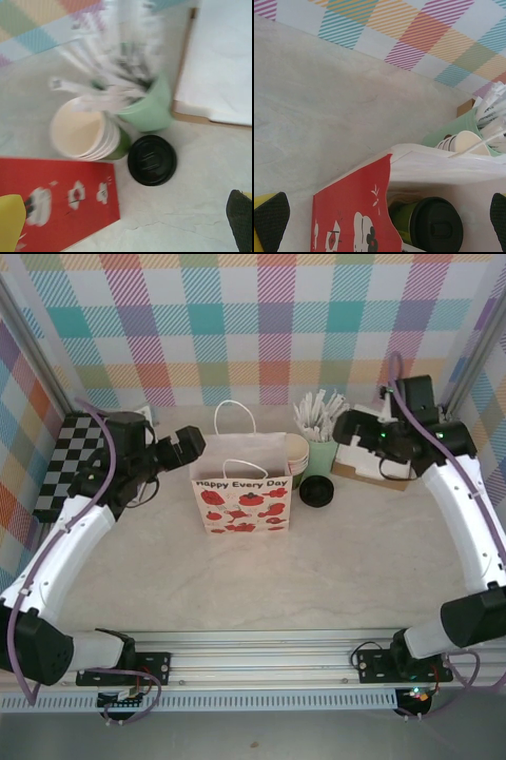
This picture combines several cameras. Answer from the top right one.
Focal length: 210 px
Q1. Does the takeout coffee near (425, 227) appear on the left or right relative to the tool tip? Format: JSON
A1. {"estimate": "right"}

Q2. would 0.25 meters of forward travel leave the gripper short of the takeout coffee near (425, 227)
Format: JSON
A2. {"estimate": false}

